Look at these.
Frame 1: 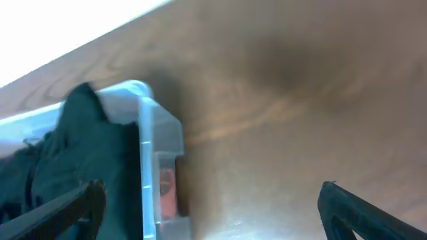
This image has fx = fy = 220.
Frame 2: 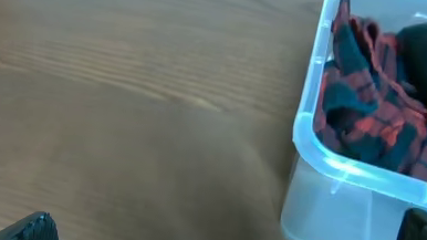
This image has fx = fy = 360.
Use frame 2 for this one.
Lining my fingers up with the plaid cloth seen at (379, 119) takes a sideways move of 11.3 cm right.
